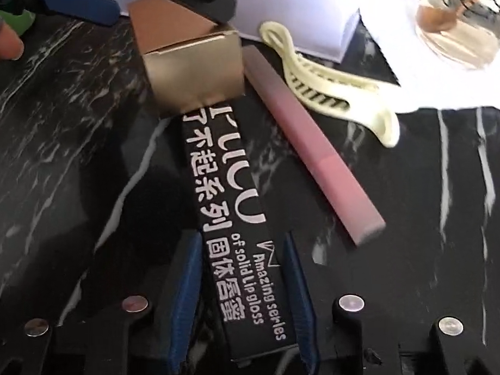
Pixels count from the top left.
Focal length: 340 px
Input: How far does the gold box near <195, 73> lie from the point of view of this shot? [inches] A rough figure will do.
Output: roughly 6 inches
Input: Is the pink box near <316, 154>'s width under 1.2 inches? Write 1 for yes and 0 for no.
Output: 1
Input: What's the camera depth reading for the long black lip-gloss box near <234, 242>? [inches] A rough figure will do.
Output: roughly 5 inches
